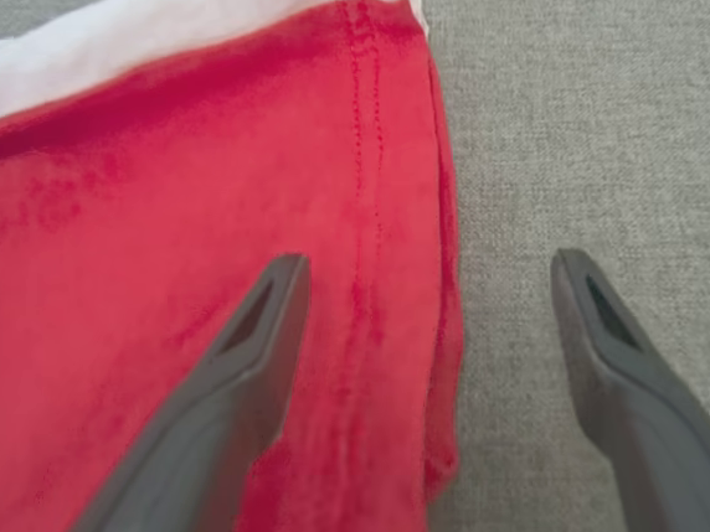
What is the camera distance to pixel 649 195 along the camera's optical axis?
12.8 cm

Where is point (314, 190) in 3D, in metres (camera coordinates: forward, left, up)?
(0.142, 0.009, 0.017)

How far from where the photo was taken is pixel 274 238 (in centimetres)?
13.7

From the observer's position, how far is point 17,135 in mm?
162

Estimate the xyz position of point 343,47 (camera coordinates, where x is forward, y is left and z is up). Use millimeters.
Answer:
(158, 3, 57)

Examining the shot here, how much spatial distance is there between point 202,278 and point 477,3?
0.363 ft

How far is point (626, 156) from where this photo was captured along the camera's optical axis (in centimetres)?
13.5

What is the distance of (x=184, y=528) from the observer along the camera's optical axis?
0.222 ft

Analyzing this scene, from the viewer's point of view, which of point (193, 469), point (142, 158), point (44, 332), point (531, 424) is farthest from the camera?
point (142, 158)

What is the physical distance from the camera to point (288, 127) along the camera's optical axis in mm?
153

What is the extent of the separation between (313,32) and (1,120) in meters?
0.08

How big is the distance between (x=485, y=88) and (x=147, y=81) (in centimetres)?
8.4

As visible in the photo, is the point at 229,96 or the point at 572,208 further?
the point at 229,96

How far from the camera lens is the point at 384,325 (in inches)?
4.62

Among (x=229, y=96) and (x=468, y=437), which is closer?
(x=468, y=437)

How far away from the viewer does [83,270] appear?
0.14 meters

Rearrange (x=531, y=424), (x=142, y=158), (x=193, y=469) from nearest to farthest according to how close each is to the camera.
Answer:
1. (x=193, y=469)
2. (x=531, y=424)
3. (x=142, y=158)

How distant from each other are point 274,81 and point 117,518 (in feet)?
0.39

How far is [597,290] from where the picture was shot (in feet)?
0.31

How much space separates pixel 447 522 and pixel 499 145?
86mm

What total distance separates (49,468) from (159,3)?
0.332ft

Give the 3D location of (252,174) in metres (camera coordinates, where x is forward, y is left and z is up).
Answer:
(0.149, 0.024, 0.022)
